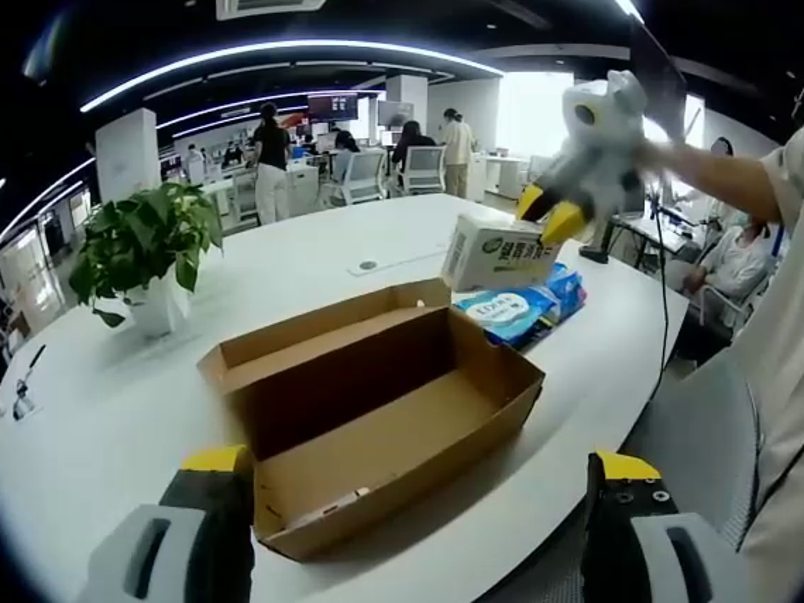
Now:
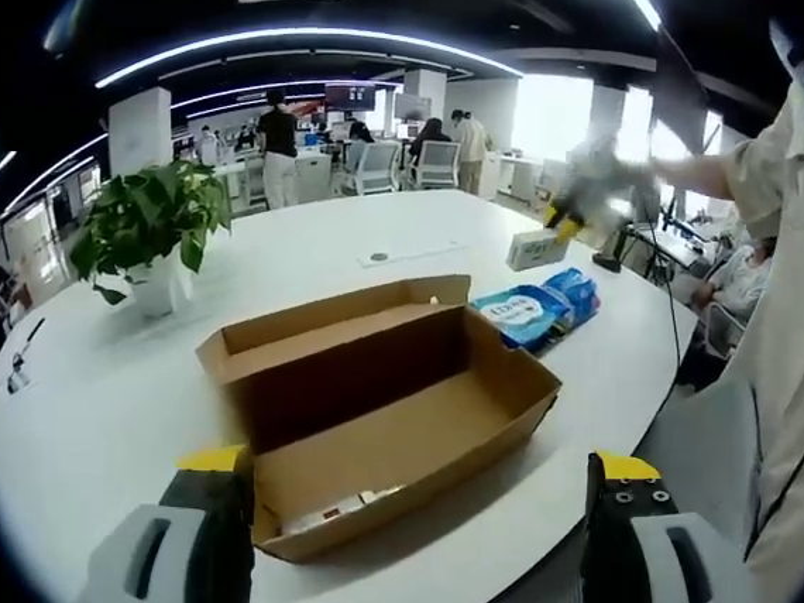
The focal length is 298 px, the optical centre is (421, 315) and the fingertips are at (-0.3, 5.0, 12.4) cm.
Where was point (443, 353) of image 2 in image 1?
[430, 354]
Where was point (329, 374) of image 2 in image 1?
[323, 380]
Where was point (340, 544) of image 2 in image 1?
[341, 540]
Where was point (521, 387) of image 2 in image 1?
[506, 381]
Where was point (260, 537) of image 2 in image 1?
[263, 533]
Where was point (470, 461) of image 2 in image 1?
[458, 453]
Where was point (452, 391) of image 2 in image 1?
[441, 389]
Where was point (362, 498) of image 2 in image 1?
[358, 493]
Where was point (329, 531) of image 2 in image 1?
[327, 526]
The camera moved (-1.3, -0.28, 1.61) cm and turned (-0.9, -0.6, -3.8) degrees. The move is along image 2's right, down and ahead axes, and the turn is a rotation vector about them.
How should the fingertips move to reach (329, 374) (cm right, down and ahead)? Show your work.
In image 1: (323, 380)
Lens distortion: small
Without the rotation = (323, 380) rotated by (0.9, 0.6, 3.8) degrees = (323, 368)
Shift in x = 323 - 329 = -6 px, too small to triangulate
Depth by eye ≈ 28.8 cm
Right of the camera ≈ -9.3 cm
Down from the camera ≈ 6.0 cm
From the fingertips = (right, down, depth) - fingertips = (-9.3, 6.0, 28.8) - (-0.3, 5.0, 12.4) = (-9.0, 1.0, 16.4) cm
If I closed now, would that point be between the fingertips? no
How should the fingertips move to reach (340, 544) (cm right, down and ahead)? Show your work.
In image 1: (341, 540)
Lens distortion: too large to triangulate
Depth by eye ≈ 19.5 cm
Right of the camera ≈ -7.0 cm
Down from the camera ≈ 19.7 cm
From the fingertips = (right, down, depth) - fingertips = (-7.0, 19.7, 19.5) - (-0.3, 5.0, 12.4) = (-6.7, 14.7, 7.1) cm
If I closed now, would that point be between the fingertips? no
